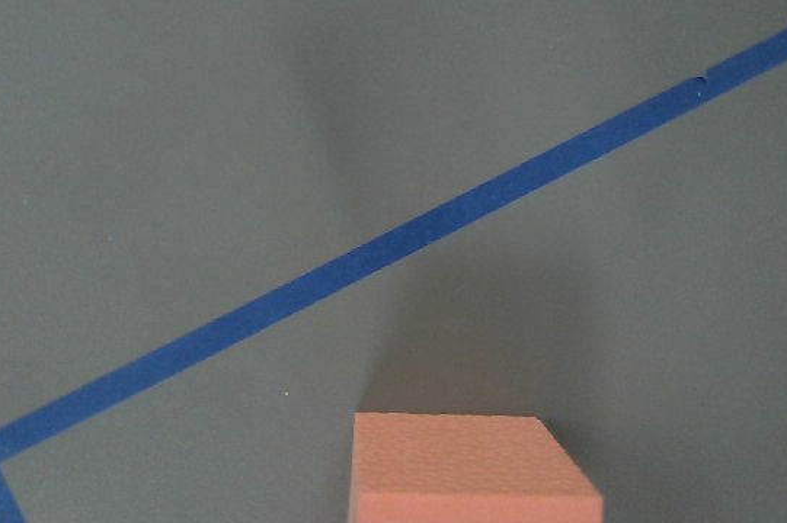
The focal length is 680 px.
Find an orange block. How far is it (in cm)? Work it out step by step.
Position in the image: (426, 468)
Endpoints: (352, 467), (578, 467)
Apparent span = 578 - 352 = 226 px
Physical span ~ 6.1 cm
Depth = focal length * physical span / apparent span = 680 * 6.1 / 226 = 18.4 cm
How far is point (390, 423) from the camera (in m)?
0.212
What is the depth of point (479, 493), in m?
0.161
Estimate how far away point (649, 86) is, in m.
0.227
